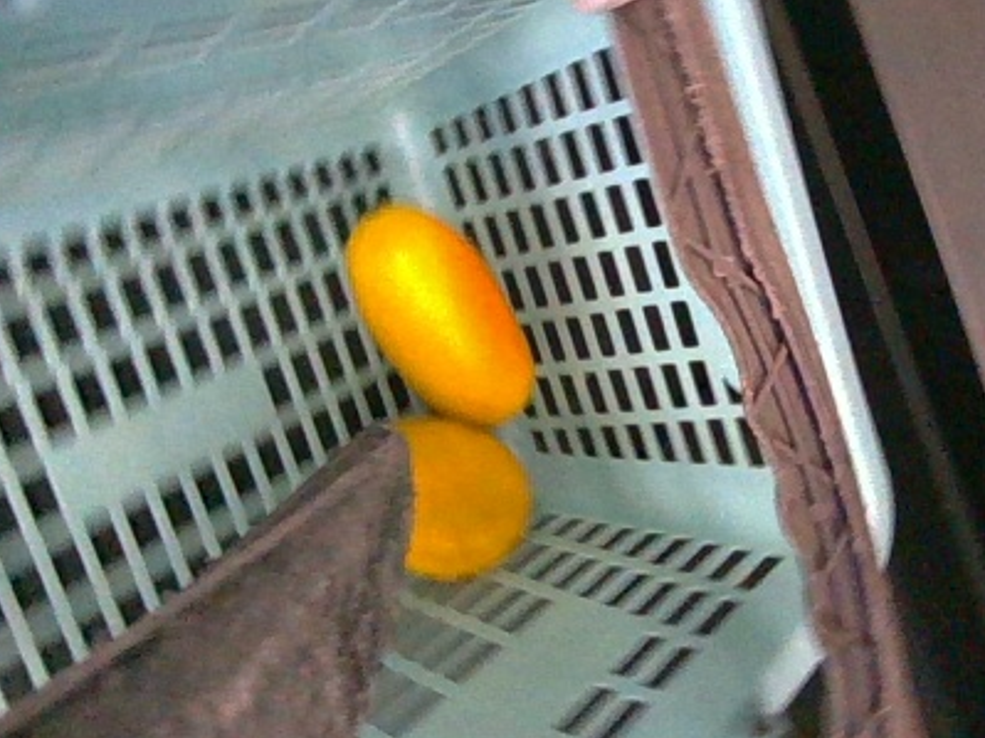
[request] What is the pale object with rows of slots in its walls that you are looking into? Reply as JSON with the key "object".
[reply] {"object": "plastic basket"}
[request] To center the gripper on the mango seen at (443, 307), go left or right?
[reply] Should be left.
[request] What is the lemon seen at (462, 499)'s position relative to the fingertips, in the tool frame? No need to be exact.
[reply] Move 0.08 metres to the left, 0.24 metres down and 0.24 metres forward.
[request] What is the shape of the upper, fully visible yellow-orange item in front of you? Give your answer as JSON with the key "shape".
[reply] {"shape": "oval"}
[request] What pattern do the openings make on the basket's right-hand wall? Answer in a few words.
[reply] A grid of rectangular slots
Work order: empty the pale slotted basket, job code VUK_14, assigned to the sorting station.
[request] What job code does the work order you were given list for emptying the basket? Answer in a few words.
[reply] VUK_14
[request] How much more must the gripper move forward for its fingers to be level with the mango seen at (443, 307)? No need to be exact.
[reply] Approx. 0.27 metres.
